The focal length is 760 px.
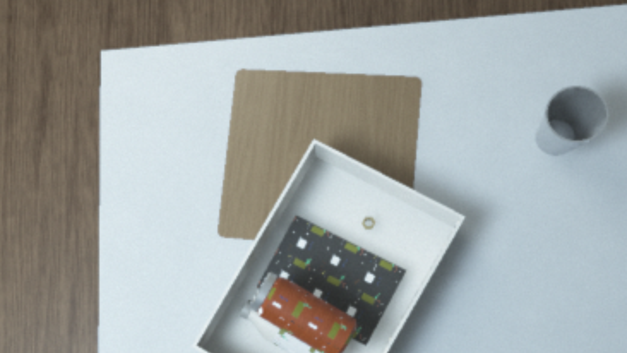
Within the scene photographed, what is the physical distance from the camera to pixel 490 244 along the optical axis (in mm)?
1258

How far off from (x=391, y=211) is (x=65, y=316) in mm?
1201

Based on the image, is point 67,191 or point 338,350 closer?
point 338,350

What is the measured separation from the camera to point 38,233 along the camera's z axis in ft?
7.014

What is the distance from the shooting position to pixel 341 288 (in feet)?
4.000

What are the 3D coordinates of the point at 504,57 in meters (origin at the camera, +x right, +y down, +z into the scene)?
(0.307, -0.189, 1.342)

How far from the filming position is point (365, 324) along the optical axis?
120.3 cm

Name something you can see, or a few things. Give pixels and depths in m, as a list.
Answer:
- jar (304, 316): 1.103 m
- cup (571, 120): 1.293 m
- book (336, 273): 1.226 m

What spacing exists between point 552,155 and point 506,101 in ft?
0.373

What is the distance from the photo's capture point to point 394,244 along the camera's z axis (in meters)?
1.256

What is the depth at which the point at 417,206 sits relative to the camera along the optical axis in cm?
125.8

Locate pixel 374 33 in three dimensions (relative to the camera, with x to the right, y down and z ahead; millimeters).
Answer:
(98, -238, 1360)

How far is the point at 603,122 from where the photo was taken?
120.0 centimetres

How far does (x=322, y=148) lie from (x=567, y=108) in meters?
0.381

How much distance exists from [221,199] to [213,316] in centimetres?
21.9

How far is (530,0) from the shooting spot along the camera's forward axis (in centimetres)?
228.9
